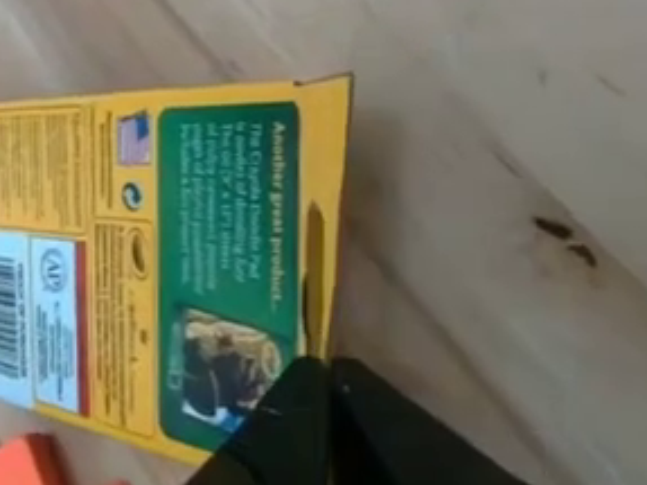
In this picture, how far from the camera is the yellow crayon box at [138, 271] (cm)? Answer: 13.9
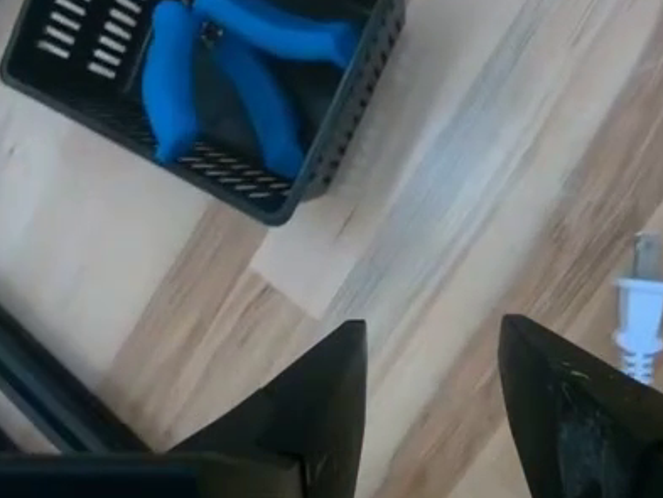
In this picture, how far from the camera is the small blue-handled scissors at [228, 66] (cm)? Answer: 24.4
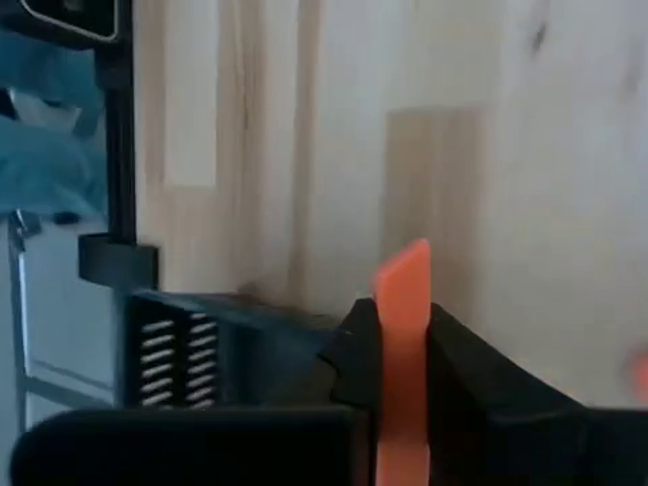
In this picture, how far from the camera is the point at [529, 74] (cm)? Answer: 15.2
